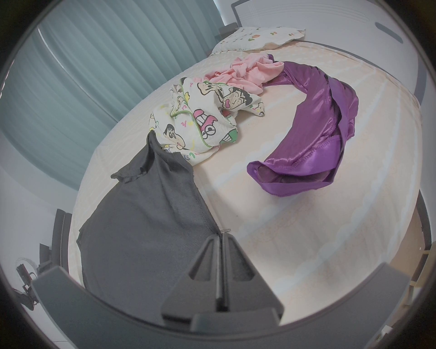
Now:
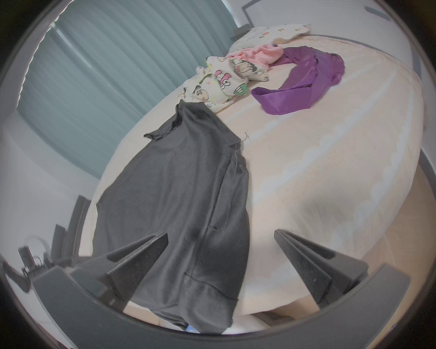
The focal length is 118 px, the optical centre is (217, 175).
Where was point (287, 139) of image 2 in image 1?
[284, 243]
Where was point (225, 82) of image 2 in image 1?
[209, 130]
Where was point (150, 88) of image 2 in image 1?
[126, 91]
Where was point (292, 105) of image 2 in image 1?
[298, 189]
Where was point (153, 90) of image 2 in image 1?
[130, 93]
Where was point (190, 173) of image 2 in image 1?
[172, 264]
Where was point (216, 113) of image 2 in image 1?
[197, 166]
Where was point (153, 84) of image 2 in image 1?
[130, 87]
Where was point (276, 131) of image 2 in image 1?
[272, 228]
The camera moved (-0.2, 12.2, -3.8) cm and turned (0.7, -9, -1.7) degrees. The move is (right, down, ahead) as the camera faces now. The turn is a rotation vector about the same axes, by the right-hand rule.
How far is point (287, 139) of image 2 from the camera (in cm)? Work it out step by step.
In image 1: (284, 243)
Lens distortion: too large to triangulate
Estimated depth ≈ 13.0 cm
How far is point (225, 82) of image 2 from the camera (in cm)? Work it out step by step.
In image 1: (209, 130)
Lens distortion: too large to triangulate
Estimated depth ≈ 19.7 cm
